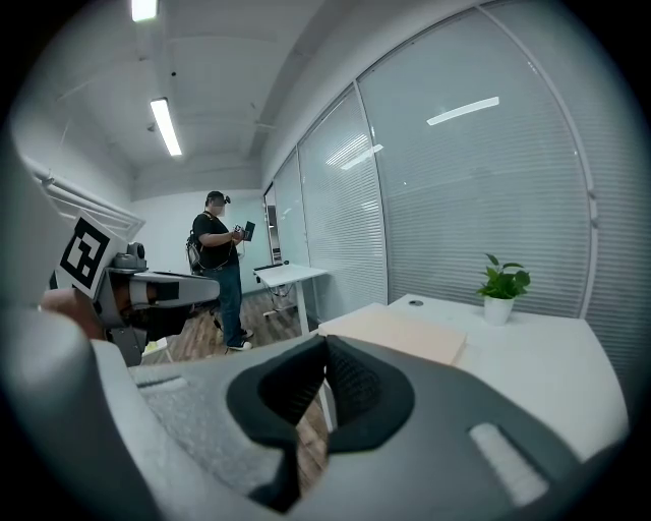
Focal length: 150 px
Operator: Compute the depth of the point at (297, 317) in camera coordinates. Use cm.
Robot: 212.5 cm
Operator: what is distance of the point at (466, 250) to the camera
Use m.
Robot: 0.575 m
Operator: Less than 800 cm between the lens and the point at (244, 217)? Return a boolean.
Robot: true
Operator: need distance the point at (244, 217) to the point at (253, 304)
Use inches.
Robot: 74.4 in
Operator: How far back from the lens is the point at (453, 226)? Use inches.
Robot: 24.1 in
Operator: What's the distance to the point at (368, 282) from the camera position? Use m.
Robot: 1.141 m
